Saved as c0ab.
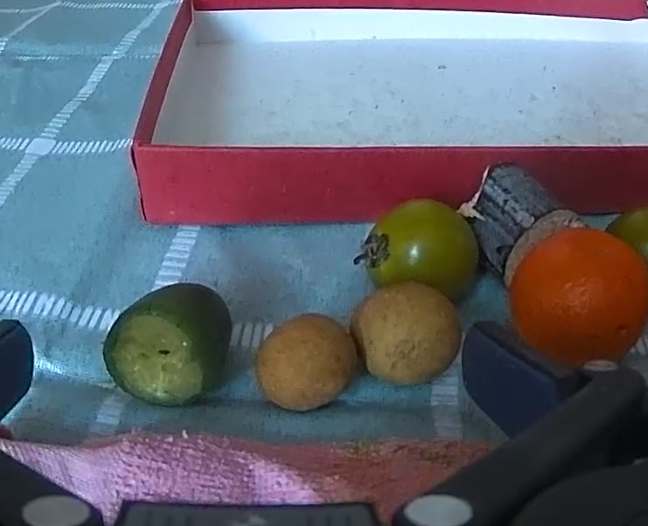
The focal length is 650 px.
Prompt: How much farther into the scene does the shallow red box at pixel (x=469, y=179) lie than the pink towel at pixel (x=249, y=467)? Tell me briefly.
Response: Around 0.080 m deeper.

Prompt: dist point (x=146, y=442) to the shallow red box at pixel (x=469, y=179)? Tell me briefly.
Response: roughly 0.139 m

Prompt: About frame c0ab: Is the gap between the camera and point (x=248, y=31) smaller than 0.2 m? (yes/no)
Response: no

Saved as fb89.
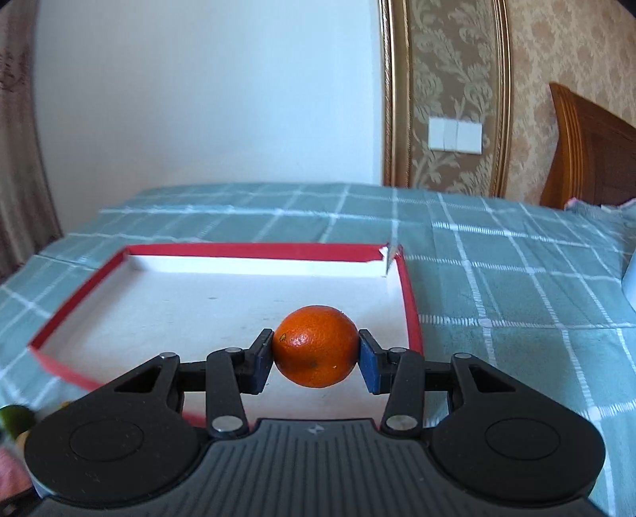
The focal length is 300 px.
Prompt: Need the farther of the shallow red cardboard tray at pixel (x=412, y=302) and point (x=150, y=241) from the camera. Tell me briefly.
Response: Farther: point (x=150, y=241)

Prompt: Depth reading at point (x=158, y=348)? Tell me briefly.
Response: Close to 0.215 m.

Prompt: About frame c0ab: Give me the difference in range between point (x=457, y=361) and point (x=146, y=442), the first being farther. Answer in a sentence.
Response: My estimate is 0.042 m.

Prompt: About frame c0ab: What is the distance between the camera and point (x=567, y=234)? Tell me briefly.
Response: About 0.180 m.

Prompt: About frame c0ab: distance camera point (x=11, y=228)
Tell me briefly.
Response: Maybe 0.230 m.

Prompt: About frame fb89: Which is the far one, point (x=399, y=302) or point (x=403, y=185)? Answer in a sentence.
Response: Point (x=403, y=185), it's more distant.

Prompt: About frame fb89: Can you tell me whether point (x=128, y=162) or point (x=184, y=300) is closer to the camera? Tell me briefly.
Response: point (x=184, y=300)

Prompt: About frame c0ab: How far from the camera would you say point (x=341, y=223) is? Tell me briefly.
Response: Maybe 0.238 m.

